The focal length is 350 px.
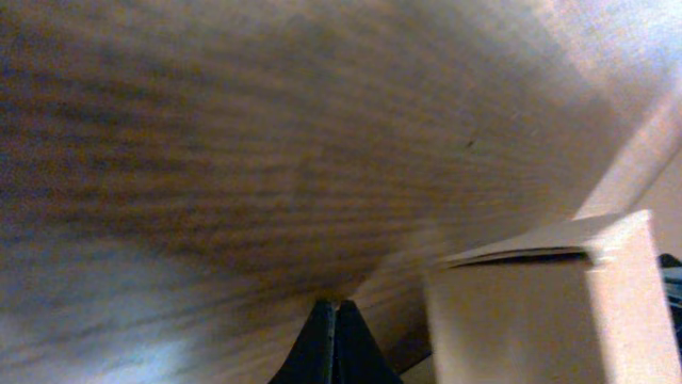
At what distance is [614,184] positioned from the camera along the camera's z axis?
35.1cm

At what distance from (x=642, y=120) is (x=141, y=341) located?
34.6cm

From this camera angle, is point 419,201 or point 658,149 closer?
point 419,201

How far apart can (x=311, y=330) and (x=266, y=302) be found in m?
0.015

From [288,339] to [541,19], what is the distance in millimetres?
114

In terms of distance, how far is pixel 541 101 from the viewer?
12.3 centimetres

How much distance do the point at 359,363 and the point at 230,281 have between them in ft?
0.100

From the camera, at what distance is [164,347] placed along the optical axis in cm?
6.9

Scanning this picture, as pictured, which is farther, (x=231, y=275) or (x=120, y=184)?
(x=231, y=275)

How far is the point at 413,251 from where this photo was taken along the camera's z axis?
12.1 cm

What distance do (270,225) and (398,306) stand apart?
8.8 cm

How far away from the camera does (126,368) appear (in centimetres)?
6.5

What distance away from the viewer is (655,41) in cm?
17.5

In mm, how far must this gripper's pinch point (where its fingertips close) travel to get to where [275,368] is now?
27

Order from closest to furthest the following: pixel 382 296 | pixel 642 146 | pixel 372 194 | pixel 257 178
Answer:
pixel 257 178
pixel 372 194
pixel 382 296
pixel 642 146

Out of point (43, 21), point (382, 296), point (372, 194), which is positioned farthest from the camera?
point (382, 296)

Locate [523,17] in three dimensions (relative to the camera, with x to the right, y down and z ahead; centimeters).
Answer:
(4.7, -4.5, 8.8)

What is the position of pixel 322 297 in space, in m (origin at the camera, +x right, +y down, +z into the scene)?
(-0.006, 0.029, 0.098)

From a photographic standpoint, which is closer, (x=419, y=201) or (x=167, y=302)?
(x=167, y=302)

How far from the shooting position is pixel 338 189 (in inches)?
3.05

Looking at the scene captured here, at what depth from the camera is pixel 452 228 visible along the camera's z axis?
132mm

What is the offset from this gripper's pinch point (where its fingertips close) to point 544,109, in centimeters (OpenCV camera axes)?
(7.6, -6.5, 3.3)

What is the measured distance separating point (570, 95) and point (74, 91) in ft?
0.528

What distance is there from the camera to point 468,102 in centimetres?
9.3

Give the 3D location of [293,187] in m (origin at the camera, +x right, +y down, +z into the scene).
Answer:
(-0.010, -0.001, 0.069)

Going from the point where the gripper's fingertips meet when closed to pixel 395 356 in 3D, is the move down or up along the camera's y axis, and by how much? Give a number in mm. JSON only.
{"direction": "down", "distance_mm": 50}

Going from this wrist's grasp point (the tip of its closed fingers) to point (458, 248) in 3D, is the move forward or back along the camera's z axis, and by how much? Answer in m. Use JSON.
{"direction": "forward", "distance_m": 0.054}
